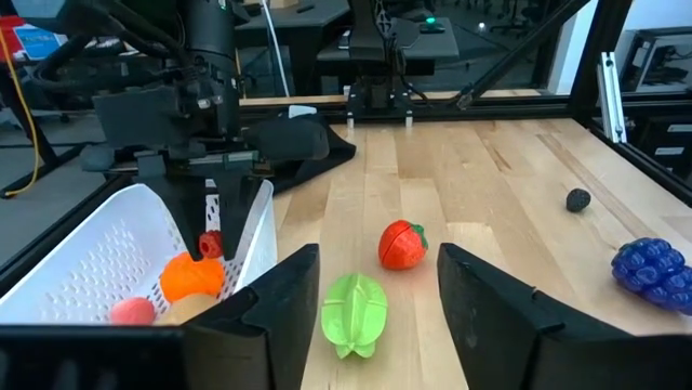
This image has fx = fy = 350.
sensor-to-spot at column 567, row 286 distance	311 millimeters.
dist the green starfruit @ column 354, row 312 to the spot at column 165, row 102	185 millimeters.
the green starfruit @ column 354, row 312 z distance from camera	251 millimeters.
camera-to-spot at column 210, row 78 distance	234 millimeters.
